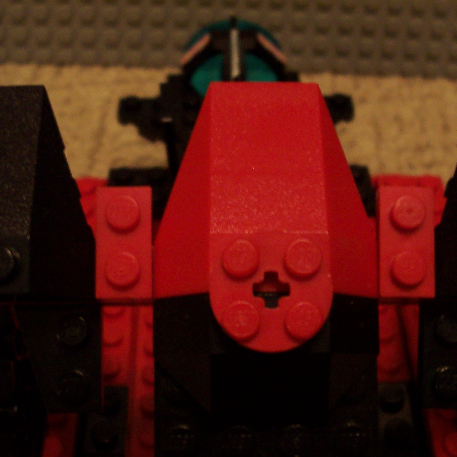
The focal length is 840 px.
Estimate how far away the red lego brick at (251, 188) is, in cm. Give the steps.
Endpoints: (153, 250), (376, 250)
Actual size ≈ 3.1 cm
Apparent size = 376 − 153 = 223 px
Distance from the camera = focal length × actual size / apparent size = 840 × 3.1 / 223 = 11.7 cm
